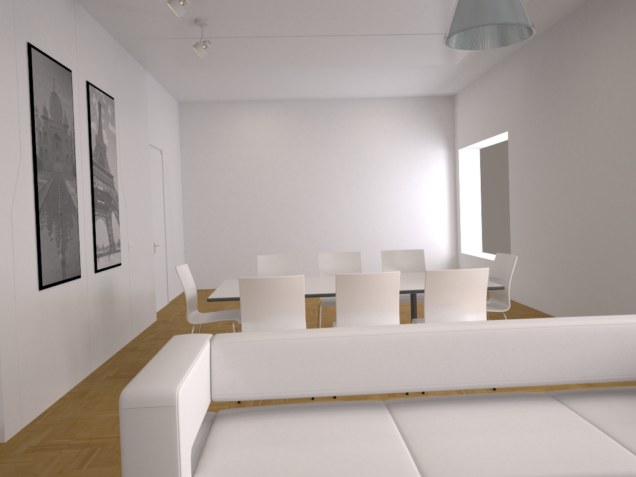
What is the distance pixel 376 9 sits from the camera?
17.6 feet

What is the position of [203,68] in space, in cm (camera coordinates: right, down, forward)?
(-152, -209, 728)

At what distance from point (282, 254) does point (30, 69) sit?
304 cm

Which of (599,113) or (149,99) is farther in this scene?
(149,99)

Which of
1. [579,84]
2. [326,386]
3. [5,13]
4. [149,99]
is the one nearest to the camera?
[326,386]

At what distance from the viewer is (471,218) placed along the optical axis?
33.9ft

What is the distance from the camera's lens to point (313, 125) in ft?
34.0

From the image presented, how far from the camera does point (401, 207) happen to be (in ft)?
34.4

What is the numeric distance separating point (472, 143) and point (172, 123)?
17.1ft

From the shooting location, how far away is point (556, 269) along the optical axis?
6.66 m

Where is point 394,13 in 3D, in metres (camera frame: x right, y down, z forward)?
(0.76, -2.12, 5.48)

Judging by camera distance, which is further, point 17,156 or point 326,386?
point 17,156

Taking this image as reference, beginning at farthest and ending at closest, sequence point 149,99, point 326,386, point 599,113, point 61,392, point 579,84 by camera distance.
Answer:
point 149,99 → point 579,84 → point 599,113 → point 61,392 → point 326,386

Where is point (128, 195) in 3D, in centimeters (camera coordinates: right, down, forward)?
(-216, -36, 627)

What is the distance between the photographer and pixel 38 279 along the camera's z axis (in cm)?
397

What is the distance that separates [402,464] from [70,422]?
2.81 metres

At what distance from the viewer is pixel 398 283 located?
13.3 feet

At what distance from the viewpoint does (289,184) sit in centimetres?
1036

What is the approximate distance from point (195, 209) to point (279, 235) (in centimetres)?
163

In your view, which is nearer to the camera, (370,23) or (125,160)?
(370,23)

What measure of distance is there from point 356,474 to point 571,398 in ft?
3.87

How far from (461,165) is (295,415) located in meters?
8.67

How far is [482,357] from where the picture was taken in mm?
2360
